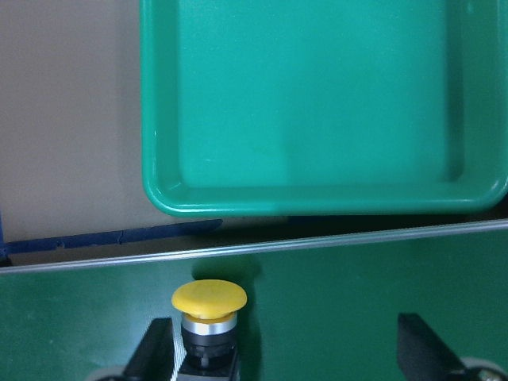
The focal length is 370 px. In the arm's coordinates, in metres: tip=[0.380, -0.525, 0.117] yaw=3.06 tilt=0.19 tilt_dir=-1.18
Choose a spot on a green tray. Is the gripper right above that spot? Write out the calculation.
Green tray: pixel (295, 106)
Going straight down, the gripper lands at: (284, 296)
Gap right in the picture ~ 0.010 m
Gap up in the picture ~ 0.127 m
Picture right, in the arm's axes = (cos(yaw), sin(yaw)) = (cos(3.06), sin(3.06)) = (-0.997, 0.082)
Picture up, in the arm's axes = (-sin(yaw), cos(yaw)) = (-0.082, -0.997)
Move = gap right * picture right + gap up * picture up = 0.010 * (-0.997, 0.082) + 0.127 * (-0.082, -0.997) = (-0.020, -0.126) m
Goal = tip + move = (0.380, -0.525) + (-0.020, -0.126) = (0.360, -0.651) m
Length of the move = sqrt((-0.020)**2 + (-0.126)**2) = 0.128 m
Lined up (within 0.02 m)? 0.128 >= 0.02, so no
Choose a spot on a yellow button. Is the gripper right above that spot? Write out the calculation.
Yellow button: pixel (207, 299)
Going straight down, the gripper lands at: (284, 296)
Gap right in the picture ~ -0.042 m
Gap up in the picture ~ 0.002 m
Picture right, in the arm's axes = (cos(yaw), sin(yaw)) = (cos(3.06), sin(3.06)) = (-0.997, 0.082)
Picture up, in the arm's axes = (-sin(yaw), cos(yaw)) = (-0.082, -0.997)
Move = gap right * picture right + gap up * picture up = -0.042 * (-0.997, 0.082) + 0.002 * (-0.082, -0.997) = (0.042, -0.005) m
Goal = tip + move = (0.380, -0.525) + (0.042, -0.005) = (0.422, -0.530) m
Length of the move = sqrt(0.042**2 + (-0.005)**2) = 0.042 m
Lined up (within 0.02 m)? 0.042 >= 0.02, so no
